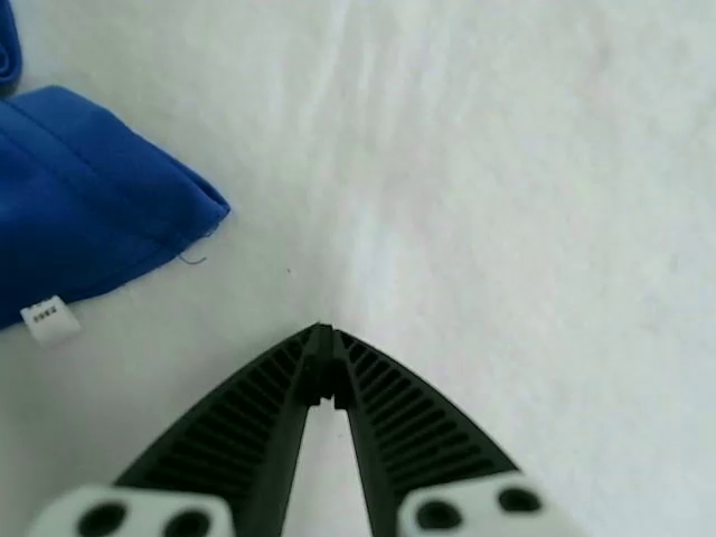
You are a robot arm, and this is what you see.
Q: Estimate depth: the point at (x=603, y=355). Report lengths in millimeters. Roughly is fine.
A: Approx. 129 mm.
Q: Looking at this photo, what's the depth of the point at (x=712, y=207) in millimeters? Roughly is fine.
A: Approx. 123 mm.
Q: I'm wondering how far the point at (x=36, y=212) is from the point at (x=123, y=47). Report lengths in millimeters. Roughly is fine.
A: Approx. 56 mm.
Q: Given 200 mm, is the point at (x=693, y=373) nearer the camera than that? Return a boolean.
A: True
